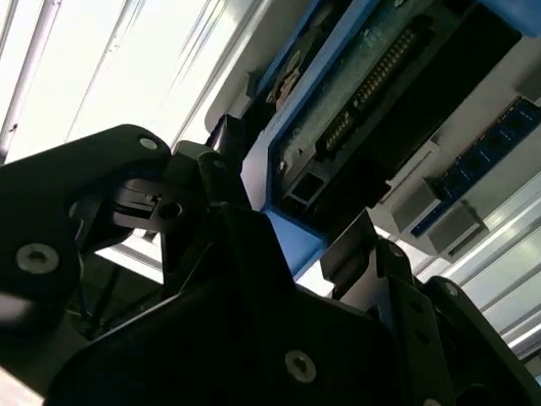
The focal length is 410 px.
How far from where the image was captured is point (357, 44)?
0.117 metres

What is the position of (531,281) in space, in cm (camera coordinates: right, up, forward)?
(21.9, -6.6, 34.7)

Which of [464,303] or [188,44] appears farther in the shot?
[188,44]

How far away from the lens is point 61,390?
0.053 meters

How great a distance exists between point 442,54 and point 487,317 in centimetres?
34.9

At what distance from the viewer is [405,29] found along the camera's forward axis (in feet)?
0.305

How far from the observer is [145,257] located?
331mm

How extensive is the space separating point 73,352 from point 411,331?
0.210ft

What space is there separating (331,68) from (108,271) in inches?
53.53

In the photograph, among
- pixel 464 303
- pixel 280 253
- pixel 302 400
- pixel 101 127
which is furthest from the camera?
pixel 101 127

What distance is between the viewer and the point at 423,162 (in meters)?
0.264

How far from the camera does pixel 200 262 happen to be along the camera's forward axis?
8.9cm

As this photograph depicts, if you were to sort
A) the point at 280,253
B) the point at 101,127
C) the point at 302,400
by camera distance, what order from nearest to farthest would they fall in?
the point at 302,400, the point at 280,253, the point at 101,127

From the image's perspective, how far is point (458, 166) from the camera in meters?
0.268

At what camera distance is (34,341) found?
2.44 inches

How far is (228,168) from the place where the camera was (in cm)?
11.5

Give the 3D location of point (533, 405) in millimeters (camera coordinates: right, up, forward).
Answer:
(55, -42, 86)

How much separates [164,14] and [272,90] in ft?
0.303

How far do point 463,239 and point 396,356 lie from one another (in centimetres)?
23.4

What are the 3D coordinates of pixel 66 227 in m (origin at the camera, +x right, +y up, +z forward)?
(-0.036, -0.004, 0.071)

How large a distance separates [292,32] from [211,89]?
6.3 centimetres

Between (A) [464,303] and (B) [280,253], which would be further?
(A) [464,303]
